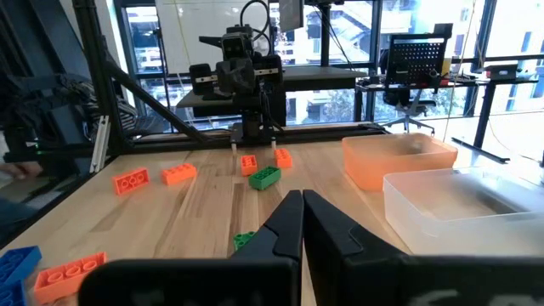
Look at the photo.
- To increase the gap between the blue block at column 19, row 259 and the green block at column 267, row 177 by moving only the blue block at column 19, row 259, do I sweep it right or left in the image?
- Left
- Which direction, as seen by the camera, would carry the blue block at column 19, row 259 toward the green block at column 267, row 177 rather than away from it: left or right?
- Right
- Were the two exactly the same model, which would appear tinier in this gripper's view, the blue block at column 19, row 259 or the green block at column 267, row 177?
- The green block
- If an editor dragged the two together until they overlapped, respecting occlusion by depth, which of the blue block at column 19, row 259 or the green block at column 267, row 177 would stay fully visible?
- The blue block
